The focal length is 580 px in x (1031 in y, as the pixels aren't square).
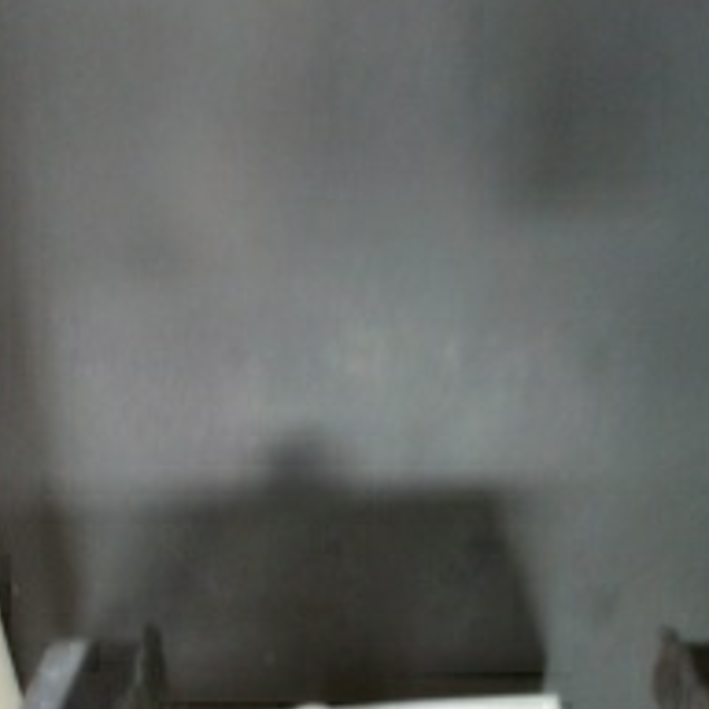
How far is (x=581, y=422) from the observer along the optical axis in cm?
11.6

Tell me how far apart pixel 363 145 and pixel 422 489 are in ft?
0.140

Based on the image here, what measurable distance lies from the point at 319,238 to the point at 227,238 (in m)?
0.016

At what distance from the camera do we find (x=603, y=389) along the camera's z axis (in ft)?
0.374

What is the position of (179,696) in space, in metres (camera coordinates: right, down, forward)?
(-0.039, 0.043, 0.132)

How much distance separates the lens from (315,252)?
0.338 ft

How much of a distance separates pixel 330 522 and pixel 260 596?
1.8cm

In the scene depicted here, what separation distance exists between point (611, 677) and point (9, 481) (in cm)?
13.3

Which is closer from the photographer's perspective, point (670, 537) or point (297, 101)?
point (297, 101)

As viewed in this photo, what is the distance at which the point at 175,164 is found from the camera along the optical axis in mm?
97

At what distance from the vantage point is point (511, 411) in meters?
0.114

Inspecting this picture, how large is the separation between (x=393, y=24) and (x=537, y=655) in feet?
0.289

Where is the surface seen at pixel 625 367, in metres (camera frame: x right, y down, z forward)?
(0.053, 0.001, 0.113)

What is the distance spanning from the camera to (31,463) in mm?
112

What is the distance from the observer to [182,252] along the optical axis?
0.102 metres

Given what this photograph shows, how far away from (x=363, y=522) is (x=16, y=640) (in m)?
0.074

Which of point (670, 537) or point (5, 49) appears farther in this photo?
point (670, 537)

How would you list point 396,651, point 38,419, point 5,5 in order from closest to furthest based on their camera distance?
point 5,5, point 38,419, point 396,651

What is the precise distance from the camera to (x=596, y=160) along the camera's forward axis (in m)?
0.101

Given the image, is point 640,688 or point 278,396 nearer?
point 278,396

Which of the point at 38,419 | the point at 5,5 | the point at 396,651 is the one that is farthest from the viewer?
the point at 396,651

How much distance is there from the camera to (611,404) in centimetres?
11.5

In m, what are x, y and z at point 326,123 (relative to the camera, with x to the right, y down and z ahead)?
(-0.005, -0.021, 0.097)
